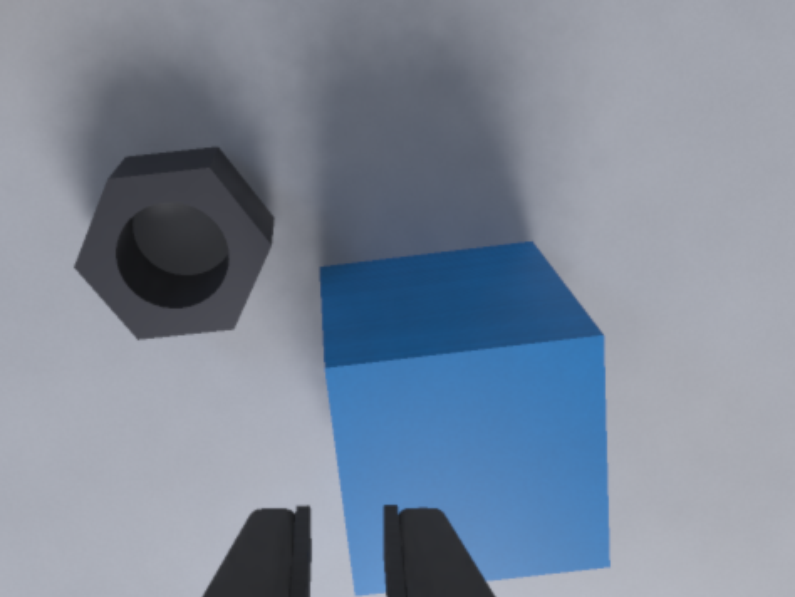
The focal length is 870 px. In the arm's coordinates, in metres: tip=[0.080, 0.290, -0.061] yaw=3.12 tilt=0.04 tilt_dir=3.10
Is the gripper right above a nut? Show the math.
Nut: at (155, 287)
Where the gripper would land: (339, 426)
Error right in the picture ≈ -0.035 m
Error up in the picture ≈ 0.010 m
Picture right, in the arm's axes = (cos(yaw), sin(yaw)) = (cos(3.12), sin(3.12)) = (-1.000, 0.022)
Picture up, in the arm's axes = (-sin(yaw), cos(yaw)) = (-0.022, -1.000)
Move = error right * picture right + error up * picture up = -0.035 * (-1.000, 0.022) + 0.010 * (-0.022, -1.000) = (0.035, -0.011) m
New position = tip + move = (0.080, 0.290) + (0.035, -0.011) = (0.115, 0.279) m
Length of the move = sqrt(0.035^2 + (-0.011)^2) = 0.037 m
Lined up (within 0.02 m)? 0.037 >= 0.02, so no
